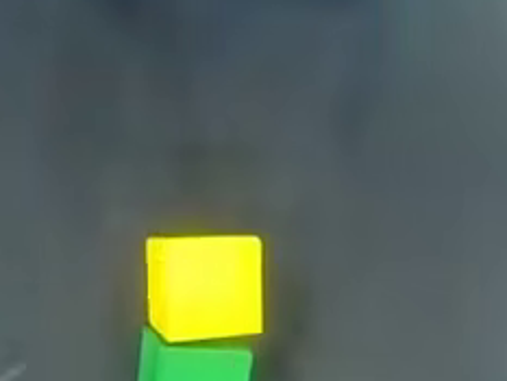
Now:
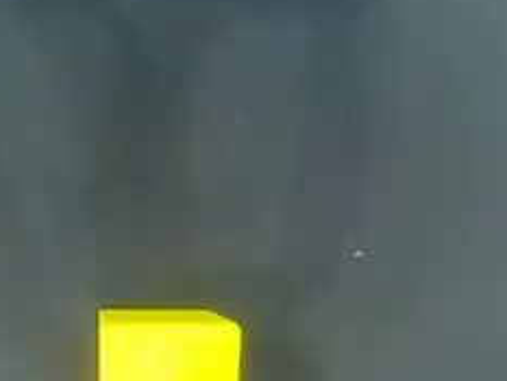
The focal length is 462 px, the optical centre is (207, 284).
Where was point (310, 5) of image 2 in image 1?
[311, 13]
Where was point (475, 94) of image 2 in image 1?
[438, 91]
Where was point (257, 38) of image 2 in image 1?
[271, 36]
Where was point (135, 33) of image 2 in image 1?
[180, 24]
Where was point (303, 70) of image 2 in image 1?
[303, 63]
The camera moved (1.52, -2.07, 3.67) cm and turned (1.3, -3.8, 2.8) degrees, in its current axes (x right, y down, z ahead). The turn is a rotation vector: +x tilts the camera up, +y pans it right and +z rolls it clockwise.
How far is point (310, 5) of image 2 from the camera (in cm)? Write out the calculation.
In image 1: (311, 13)
Lens distortion: too large to triangulate
Estimated depth ≈ 12.1 cm
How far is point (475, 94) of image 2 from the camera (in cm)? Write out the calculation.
In image 1: (438, 91)
Lens distortion: too large to triangulate
Estimated depth ≈ 13.7 cm
